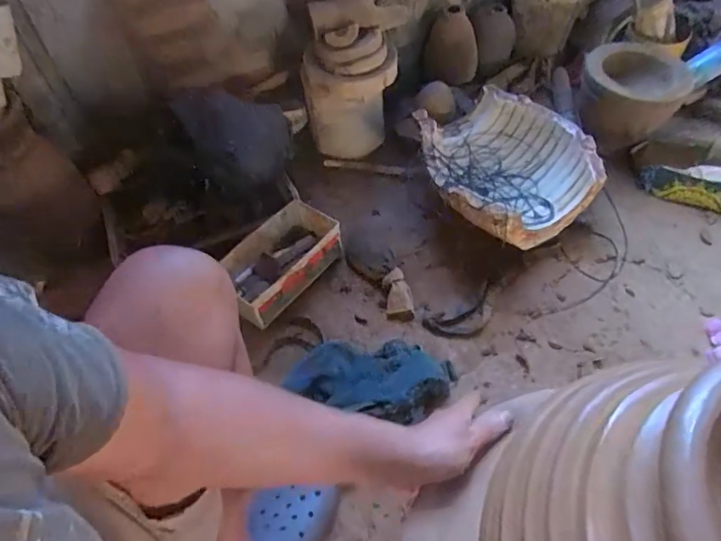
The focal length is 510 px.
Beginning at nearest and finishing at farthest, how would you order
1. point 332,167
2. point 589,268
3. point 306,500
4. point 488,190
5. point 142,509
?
point 142,509, point 306,500, point 589,268, point 488,190, point 332,167

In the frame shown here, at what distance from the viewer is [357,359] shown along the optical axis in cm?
84.8

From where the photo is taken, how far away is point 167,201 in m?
1.111

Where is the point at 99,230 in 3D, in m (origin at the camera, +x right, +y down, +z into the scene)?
(-0.563, -0.090, 1.107)

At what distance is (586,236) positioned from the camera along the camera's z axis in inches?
40.88

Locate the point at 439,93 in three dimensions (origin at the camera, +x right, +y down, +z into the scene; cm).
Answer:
(18.2, -40.6, 113.6)

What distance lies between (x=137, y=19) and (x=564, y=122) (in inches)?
35.01

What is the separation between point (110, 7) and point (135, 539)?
943 mm

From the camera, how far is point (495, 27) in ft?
4.346

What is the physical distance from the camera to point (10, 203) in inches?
40.37

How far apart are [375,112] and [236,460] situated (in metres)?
0.817

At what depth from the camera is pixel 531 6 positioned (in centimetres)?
125.2

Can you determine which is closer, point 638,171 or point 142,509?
point 142,509

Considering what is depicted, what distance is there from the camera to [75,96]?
98.1cm

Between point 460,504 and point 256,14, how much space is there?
989 mm

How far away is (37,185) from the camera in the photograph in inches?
40.59

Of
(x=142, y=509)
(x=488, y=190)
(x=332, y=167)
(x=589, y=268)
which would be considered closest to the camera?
(x=142, y=509)

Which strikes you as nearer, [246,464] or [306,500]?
[246,464]

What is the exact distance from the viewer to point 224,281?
0.513m

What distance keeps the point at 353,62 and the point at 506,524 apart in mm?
901

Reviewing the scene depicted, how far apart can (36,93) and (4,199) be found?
0.224m

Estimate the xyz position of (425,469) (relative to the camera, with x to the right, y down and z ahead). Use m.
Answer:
(0.063, 0.190, 0.504)

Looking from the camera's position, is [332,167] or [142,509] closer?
[142,509]
